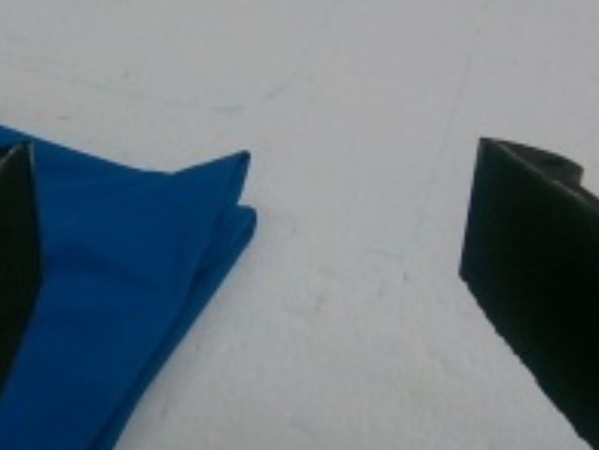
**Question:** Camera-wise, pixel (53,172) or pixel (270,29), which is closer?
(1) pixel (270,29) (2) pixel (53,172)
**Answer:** 2

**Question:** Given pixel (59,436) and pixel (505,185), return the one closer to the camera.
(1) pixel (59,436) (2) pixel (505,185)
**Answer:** 2

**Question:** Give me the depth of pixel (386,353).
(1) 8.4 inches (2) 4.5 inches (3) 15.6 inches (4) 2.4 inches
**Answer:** 1

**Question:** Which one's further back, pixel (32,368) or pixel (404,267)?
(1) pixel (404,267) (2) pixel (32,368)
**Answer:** 1

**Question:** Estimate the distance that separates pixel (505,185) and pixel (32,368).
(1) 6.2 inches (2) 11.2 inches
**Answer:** 1

